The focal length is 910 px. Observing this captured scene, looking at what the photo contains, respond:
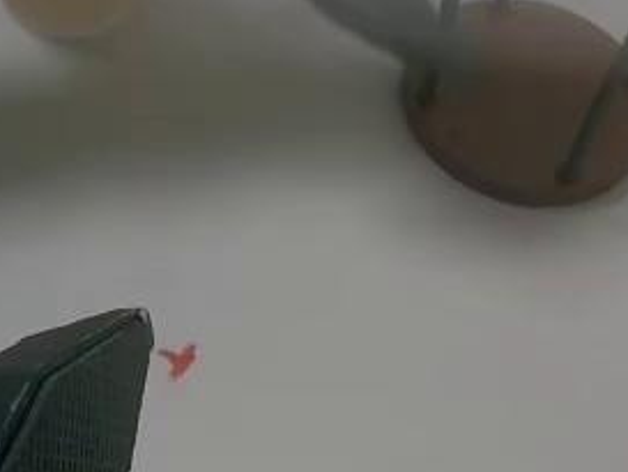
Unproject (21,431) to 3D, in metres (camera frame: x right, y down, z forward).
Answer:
(-0.022, 0.015, 0.071)

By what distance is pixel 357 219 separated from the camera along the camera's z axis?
33.5 centimetres

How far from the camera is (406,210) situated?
1.112 ft

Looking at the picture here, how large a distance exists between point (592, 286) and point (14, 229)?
209 mm

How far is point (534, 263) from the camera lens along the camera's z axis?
33.3 centimetres

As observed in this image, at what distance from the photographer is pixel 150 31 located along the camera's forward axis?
0.374m

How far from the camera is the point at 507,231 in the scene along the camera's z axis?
0.339 metres

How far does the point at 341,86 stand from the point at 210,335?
119 millimetres

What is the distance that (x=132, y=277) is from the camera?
317 mm

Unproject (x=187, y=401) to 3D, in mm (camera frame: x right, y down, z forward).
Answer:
(-40, 53, 294)

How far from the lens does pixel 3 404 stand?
73mm

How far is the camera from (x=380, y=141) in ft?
1.159

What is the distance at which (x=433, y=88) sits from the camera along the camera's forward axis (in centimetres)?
36.2

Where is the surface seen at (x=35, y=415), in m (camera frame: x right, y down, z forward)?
(-0.022, 0.014, 0.073)
